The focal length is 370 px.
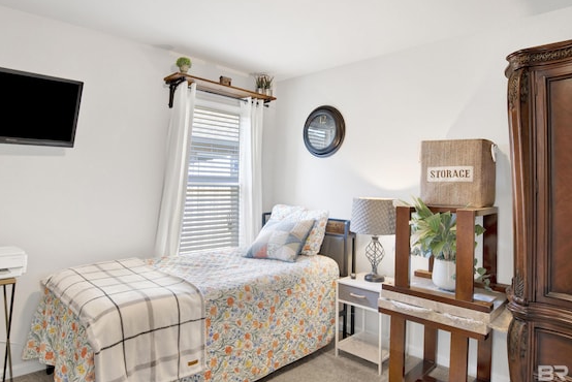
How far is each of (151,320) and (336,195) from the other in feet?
6.84

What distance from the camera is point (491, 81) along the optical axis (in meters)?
2.58

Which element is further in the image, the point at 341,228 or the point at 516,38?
the point at 341,228

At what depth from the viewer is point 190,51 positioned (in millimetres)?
3123

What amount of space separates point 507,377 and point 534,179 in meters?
1.63

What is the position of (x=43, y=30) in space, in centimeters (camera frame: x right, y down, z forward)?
(-169, -112, 250)

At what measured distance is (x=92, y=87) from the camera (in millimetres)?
2718

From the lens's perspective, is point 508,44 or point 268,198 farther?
point 268,198

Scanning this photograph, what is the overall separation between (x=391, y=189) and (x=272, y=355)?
1.60 meters

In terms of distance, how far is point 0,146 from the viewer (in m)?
2.35

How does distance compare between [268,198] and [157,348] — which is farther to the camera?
[268,198]

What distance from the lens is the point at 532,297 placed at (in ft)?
5.38

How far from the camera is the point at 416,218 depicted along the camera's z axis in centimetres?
232

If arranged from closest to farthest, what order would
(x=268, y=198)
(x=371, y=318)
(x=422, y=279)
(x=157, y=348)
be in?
(x=157, y=348), (x=422, y=279), (x=371, y=318), (x=268, y=198)

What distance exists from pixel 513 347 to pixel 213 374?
1.57 m

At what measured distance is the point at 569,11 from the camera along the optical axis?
2.31 metres

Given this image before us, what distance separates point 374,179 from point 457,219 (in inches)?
45.0

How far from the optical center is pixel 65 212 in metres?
2.61

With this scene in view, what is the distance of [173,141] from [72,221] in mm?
983

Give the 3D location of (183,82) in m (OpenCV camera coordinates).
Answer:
(-0.87, -0.92, 3.07)

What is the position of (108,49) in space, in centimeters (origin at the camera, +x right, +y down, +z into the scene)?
(-137, -110, 279)

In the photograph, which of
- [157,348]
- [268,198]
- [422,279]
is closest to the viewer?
[157,348]

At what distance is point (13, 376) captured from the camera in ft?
7.90
